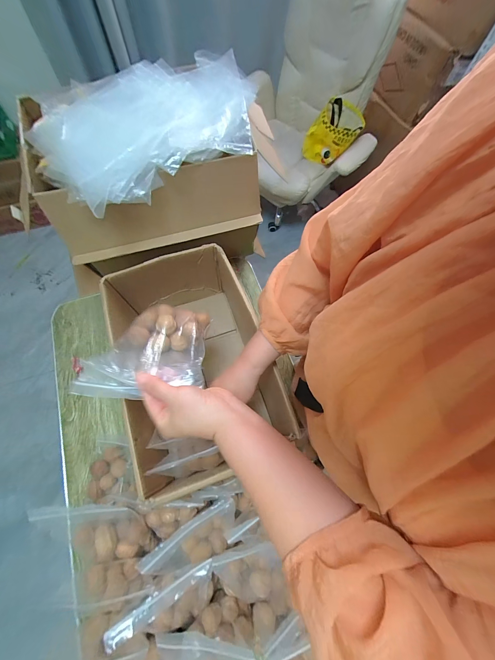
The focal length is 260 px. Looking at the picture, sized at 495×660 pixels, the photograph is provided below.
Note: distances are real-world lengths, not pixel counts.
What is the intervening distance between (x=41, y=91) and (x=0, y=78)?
147 mm

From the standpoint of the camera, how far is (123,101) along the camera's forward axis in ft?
1.479

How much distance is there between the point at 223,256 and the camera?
1.703ft

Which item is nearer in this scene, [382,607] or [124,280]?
[382,607]

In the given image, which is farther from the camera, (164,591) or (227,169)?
(227,169)

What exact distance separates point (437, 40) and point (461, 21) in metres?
0.073

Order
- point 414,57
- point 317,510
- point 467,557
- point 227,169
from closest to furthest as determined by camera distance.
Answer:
point 467,557 < point 317,510 < point 227,169 < point 414,57

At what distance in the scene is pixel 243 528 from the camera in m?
0.375

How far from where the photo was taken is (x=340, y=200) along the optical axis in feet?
1.121

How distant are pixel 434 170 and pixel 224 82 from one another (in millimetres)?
529

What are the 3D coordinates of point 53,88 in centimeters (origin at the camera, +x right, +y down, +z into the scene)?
(-83.3, -103.9, 111.0)

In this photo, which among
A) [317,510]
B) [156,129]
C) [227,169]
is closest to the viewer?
[317,510]

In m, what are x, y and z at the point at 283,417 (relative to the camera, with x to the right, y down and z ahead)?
(0.071, 0.170, 0.503)

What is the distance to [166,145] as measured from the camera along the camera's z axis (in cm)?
42.8

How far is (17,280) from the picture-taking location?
1.313 m

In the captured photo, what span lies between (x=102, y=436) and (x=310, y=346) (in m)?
0.505

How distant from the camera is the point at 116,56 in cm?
103.2

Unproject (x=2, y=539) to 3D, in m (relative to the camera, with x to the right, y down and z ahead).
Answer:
(-0.933, 0.798, 0.983)

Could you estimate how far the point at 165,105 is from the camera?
44.9 cm

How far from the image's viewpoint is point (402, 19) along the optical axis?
39.15 inches

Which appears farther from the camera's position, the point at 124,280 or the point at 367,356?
the point at 124,280

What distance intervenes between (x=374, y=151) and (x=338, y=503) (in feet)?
5.028

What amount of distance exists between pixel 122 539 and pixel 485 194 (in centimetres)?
62.3
